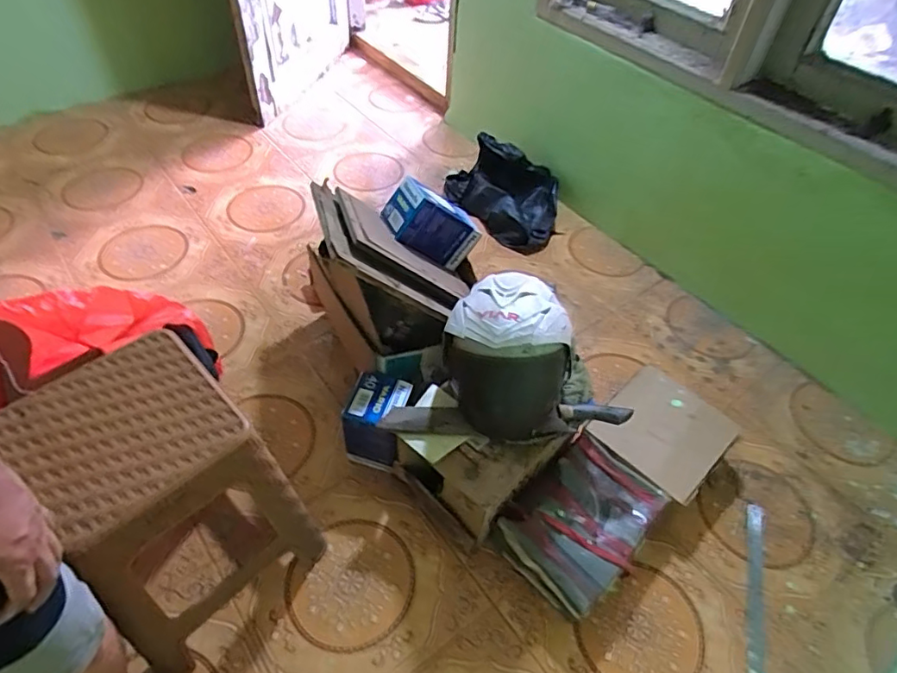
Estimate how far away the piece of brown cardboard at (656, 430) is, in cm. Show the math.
Edges: (616, 393), (712, 469)
Real size ≈ 27.3 cm
Apparent size = √((712 - 616)² + (469 - 393)²) = 122 px
Focal length ≈ 560 px
Distance = focal length × real size / apparent size = 560 × 27.3 / 122 = 125.3 cm
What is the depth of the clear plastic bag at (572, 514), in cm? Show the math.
Edges: (627, 465), (527, 579)
Real size ≈ 31.3 cm
Apparent size = √((627 - 527)² + (579 - 465)²) = 152 px
Distance = focal length × real size / apparent size = 560 × 31.3 / 152 = 115.3 cm
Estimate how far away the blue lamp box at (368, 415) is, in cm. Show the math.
Edges: (383, 374), (360, 464)
Real size ≈ 20.4 cm
Apparent size = √((383 - 360)² + (464 - 374)²) = 93 px
Distance = focal length × real size / apparent size = 560 × 20.4 / 93 = 122.8 cm
